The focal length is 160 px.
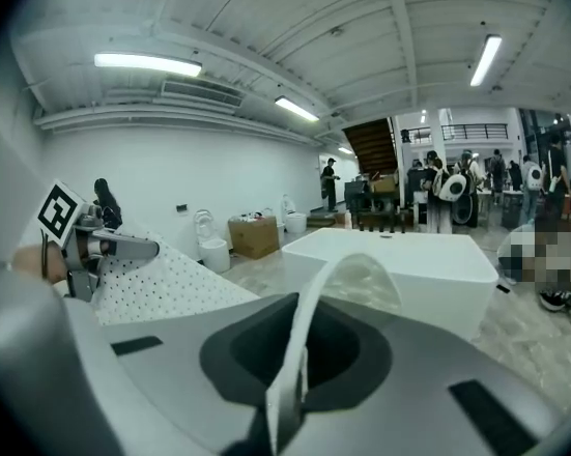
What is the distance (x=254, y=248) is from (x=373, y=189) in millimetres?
3072

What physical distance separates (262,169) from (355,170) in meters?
4.82

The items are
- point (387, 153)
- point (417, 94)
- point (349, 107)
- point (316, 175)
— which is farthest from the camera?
point (316, 175)

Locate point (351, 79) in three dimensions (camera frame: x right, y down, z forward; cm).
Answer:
(110.9, -263.4, 193.8)

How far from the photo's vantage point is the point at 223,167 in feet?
10.06

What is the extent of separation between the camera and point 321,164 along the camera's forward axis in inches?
220.35

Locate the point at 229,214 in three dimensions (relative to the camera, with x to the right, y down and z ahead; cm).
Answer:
(-118.8, -28.7, 325.8)

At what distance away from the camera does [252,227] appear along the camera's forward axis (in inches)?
104.20

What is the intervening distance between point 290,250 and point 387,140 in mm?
4768

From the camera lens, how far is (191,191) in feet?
8.79

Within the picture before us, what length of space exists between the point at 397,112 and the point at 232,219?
4565mm

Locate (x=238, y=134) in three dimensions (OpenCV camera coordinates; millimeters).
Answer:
(-1110, -2123, 3209)

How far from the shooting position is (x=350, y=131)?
3.97m

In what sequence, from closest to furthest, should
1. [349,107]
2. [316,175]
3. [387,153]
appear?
1. [349,107]
2. [387,153]
3. [316,175]

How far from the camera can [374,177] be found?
370.4 centimetres

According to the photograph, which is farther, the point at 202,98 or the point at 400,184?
the point at 400,184

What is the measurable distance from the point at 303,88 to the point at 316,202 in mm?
3861

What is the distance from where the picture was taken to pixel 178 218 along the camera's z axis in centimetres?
256.2

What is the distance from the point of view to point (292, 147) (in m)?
4.48

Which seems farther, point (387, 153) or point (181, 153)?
point (387, 153)

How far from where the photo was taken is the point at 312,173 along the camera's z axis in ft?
17.31

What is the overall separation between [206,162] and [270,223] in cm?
176.8

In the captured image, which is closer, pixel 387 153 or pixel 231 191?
pixel 231 191
